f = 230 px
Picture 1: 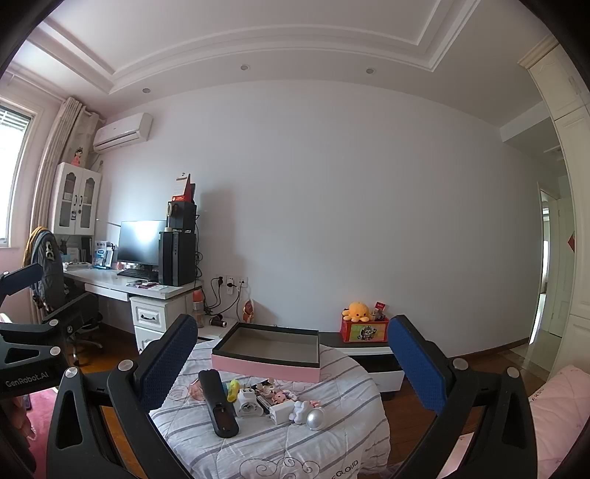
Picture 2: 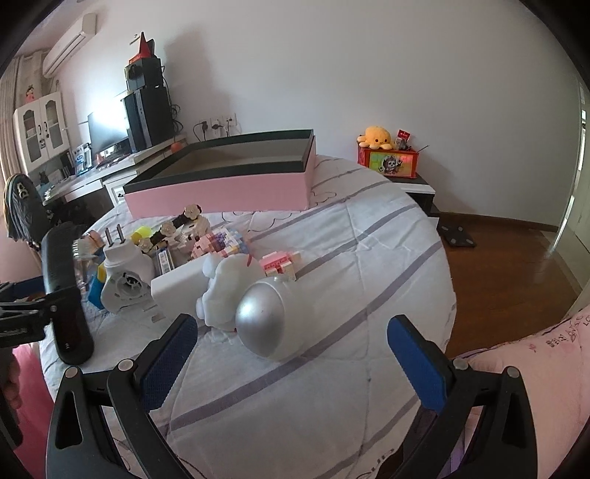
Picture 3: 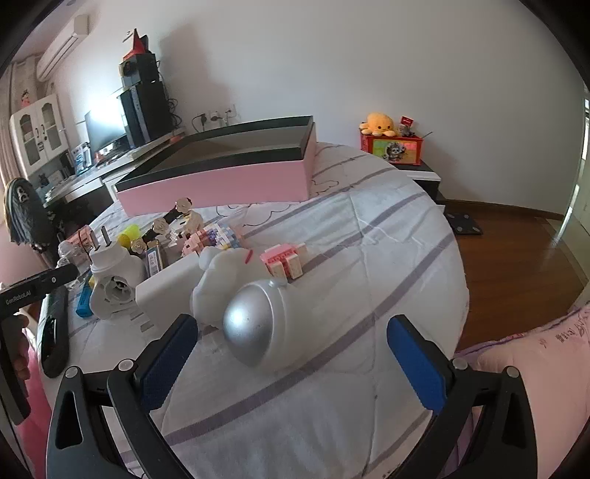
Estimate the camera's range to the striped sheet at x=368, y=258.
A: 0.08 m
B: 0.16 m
B
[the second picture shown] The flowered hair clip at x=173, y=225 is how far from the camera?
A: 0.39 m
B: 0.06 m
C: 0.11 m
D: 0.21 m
D
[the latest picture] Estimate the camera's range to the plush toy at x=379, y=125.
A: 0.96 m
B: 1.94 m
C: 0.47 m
A
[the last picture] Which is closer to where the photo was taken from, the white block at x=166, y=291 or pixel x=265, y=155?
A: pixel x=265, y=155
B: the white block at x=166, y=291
B
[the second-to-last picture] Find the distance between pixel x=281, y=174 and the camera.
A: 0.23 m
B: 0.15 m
A
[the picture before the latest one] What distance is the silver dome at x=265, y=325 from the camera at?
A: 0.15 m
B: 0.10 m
B
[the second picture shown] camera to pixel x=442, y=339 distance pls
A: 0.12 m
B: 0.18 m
A
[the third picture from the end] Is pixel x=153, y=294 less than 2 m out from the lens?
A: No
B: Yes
B
